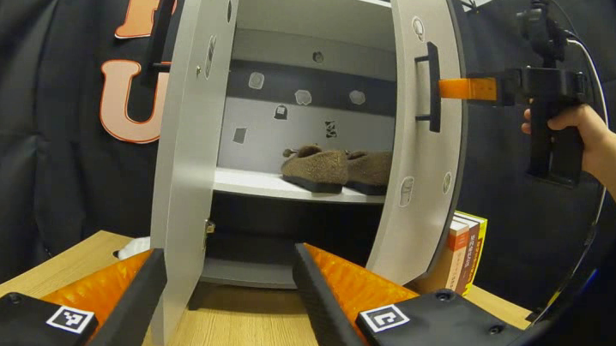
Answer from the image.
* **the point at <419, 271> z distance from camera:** 0.447 m
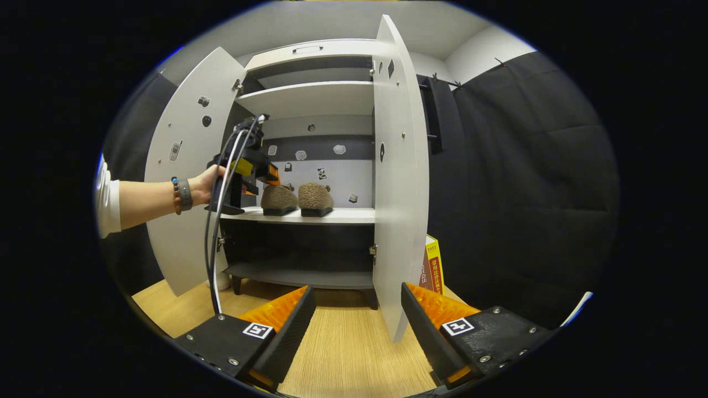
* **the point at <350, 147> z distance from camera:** 0.711 m
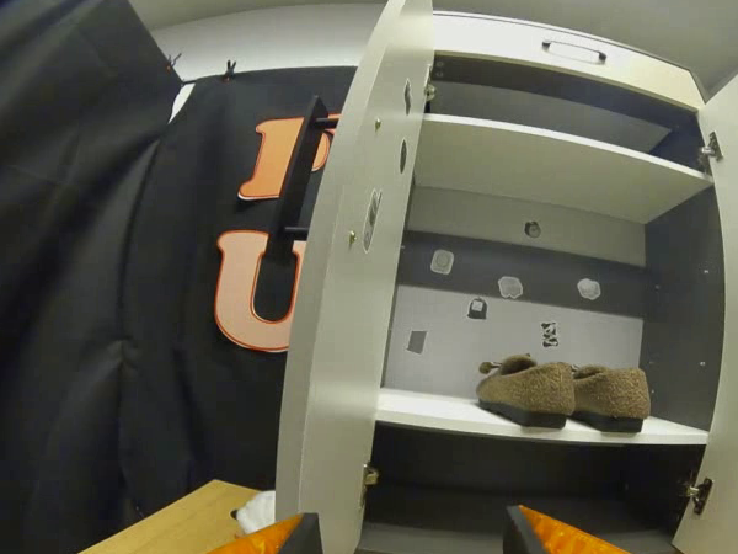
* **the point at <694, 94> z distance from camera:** 0.468 m
